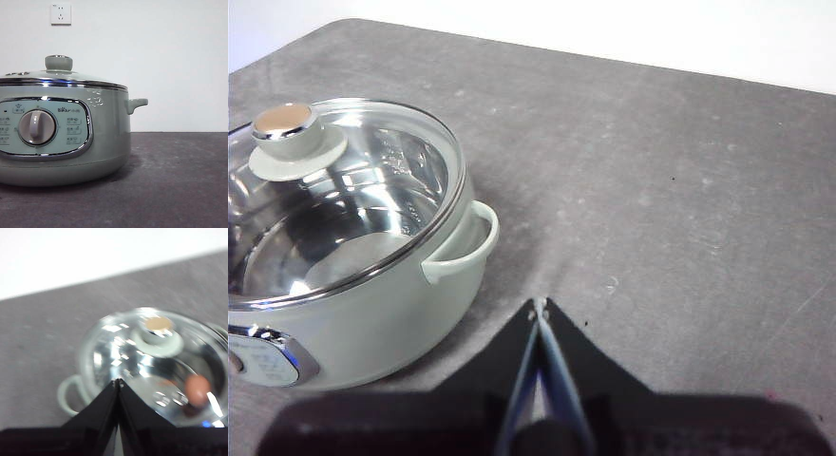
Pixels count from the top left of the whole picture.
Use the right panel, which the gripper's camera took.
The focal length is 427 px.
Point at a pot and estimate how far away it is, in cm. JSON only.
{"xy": [371, 313], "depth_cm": 29.5}
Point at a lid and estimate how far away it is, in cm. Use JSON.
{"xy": [341, 191], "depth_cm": 43.8}
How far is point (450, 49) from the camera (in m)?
0.814
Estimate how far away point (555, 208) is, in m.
0.504
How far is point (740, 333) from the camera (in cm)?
38.2
